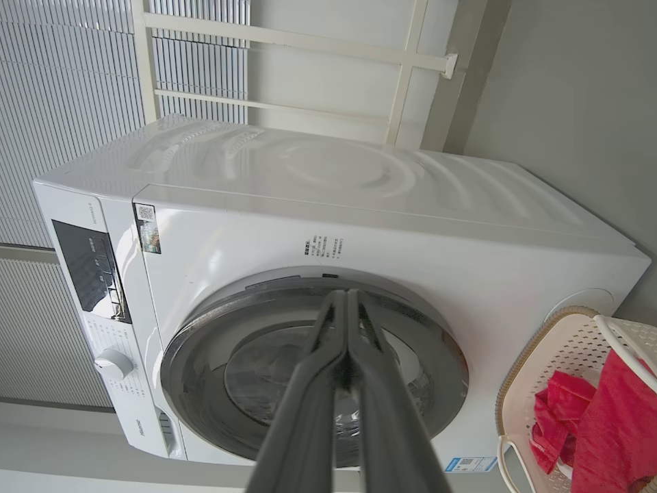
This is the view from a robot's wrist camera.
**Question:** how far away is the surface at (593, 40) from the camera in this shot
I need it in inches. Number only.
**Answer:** 25.7

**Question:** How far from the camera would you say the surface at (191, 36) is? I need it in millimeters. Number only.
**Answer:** 1282

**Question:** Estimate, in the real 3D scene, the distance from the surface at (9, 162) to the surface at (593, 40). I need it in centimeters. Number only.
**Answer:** 208.6

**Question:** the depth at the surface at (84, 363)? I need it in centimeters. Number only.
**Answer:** 200.5

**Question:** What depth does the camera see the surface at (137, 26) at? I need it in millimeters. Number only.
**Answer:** 1177

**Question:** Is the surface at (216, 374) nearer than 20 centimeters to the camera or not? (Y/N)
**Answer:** N

